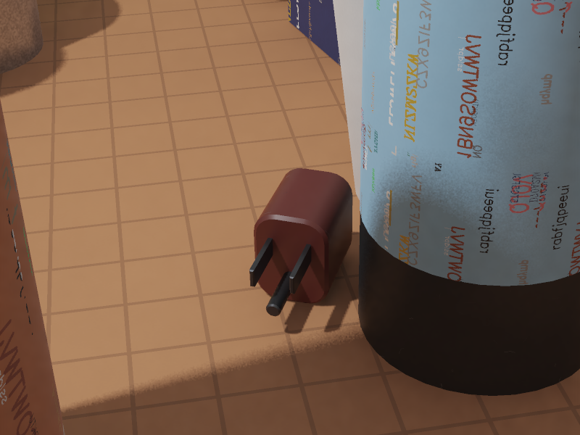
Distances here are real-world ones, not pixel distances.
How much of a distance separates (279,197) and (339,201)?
0.020 meters

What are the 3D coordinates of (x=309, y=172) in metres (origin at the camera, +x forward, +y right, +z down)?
(0.346, 0.006, -0.015)

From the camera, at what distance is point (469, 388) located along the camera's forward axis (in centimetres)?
30.3

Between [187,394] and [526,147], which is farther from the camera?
[187,394]

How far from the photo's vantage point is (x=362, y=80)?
0.947ft

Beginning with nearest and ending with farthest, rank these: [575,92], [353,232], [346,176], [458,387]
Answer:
1. [575,92]
2. [458,387]
3. [353,232]
4. [346,176]

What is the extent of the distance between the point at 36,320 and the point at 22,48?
0.309 meters

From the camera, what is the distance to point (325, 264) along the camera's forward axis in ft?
1.080

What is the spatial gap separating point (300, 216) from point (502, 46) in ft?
0.332

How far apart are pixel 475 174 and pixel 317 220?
7.2 cm

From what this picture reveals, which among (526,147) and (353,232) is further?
(353,232)

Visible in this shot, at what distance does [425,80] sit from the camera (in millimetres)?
257

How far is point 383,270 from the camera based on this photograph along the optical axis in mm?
301

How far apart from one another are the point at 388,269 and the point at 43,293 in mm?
122

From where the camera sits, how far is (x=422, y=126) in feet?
0.868

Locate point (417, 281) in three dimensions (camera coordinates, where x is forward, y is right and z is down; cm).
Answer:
(29.1, 3.5, 1.8)

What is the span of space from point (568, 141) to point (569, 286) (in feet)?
0.157

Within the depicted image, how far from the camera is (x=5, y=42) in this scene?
487 mm

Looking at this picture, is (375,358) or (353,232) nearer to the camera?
(375,358)

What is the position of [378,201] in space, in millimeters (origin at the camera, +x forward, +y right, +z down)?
(292, 25, -5)

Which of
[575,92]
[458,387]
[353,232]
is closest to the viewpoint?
[575,92]

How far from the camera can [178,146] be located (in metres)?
0.430

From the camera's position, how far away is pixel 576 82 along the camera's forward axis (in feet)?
0.819
